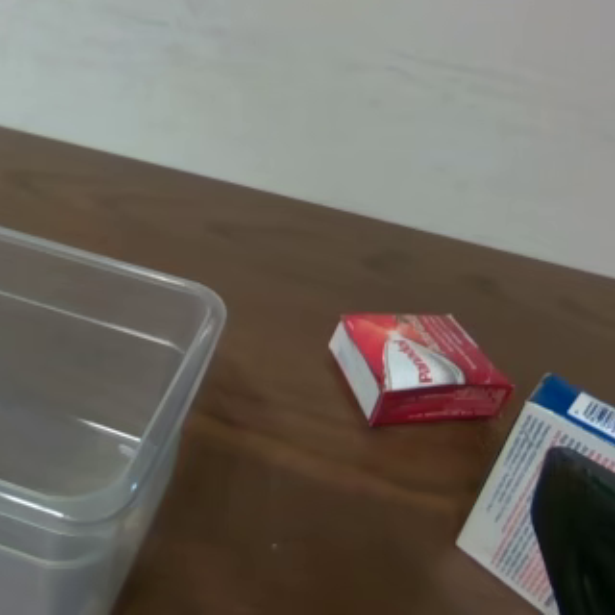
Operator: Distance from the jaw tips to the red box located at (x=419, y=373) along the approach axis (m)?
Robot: 0.222
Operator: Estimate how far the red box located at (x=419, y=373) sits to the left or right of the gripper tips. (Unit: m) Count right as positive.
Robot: 0.108
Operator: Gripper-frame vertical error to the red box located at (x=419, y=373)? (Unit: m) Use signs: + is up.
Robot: -0.129
